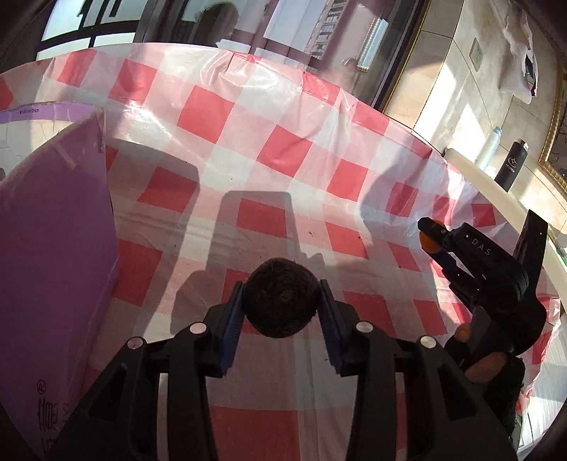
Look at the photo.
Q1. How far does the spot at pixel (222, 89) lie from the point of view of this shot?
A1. Approximately 20.1 centimeters

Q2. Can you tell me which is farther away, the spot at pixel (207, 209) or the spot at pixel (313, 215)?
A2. The spot at pixel (313, 215)

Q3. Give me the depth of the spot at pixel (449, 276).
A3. Approximately 19.9 centimeters

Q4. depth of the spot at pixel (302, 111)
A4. Approximately 23.2 centimeters

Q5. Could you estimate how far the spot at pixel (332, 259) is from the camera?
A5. Approximately 23.4 centimeters

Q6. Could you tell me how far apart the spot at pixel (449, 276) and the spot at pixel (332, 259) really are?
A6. Approximately 14.8 centimeters

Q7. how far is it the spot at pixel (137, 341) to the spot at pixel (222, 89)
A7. Approximately 24.5 centimeters

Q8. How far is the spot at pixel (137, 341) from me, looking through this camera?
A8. Approximately 6.3 centimeters

